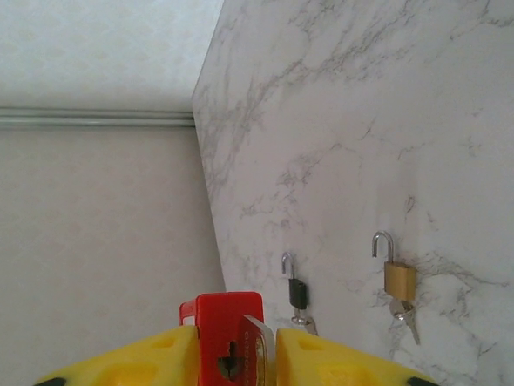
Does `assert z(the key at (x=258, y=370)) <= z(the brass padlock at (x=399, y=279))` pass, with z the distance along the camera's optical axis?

Yes

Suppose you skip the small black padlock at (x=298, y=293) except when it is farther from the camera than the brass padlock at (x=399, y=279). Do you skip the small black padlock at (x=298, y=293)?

No

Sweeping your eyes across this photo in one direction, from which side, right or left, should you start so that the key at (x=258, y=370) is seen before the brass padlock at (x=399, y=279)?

Left

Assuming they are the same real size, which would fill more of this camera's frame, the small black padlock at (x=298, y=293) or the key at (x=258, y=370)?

The key

